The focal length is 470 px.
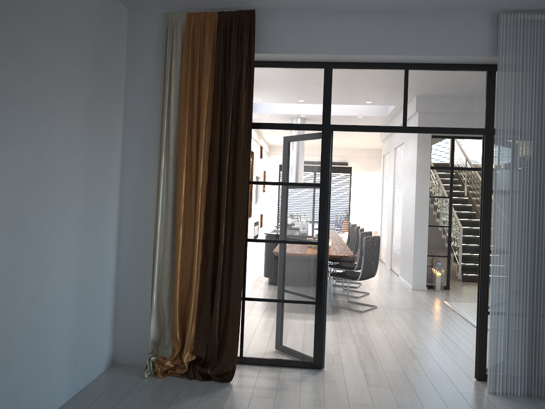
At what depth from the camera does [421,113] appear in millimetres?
4101

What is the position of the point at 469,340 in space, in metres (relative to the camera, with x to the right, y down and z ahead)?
(2.17, 1.64, 5.20)

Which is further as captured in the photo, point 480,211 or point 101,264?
point 480,211

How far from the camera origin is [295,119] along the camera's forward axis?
420 cm

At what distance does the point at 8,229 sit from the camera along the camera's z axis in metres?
2.60

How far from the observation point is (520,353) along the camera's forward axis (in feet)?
12.2

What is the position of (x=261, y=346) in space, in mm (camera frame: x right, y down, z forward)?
(-102, 1373, 4186)

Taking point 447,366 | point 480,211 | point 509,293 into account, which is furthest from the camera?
point 447,366

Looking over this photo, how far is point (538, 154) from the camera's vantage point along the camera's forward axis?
148 inches

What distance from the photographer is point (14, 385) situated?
107 inches

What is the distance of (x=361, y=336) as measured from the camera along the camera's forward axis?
518cm

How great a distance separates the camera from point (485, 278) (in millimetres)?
4023

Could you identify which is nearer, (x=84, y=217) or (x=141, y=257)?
(x=84, y=217)

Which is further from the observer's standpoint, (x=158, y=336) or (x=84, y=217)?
(x=158, y=336)

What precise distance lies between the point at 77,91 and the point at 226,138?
3.85ft

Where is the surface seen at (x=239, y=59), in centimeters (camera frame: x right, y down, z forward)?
(-28, -111, 394)

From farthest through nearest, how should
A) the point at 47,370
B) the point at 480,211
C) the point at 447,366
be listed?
the point at 447,366
the point at 480,211
the point at 47,370

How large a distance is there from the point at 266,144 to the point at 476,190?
8.64m

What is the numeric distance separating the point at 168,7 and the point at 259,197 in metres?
1.81

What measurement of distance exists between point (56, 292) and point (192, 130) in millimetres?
1640

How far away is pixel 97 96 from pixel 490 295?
3.46 metres

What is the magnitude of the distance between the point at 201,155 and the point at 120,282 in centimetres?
131

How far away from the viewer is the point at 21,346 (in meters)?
2.76
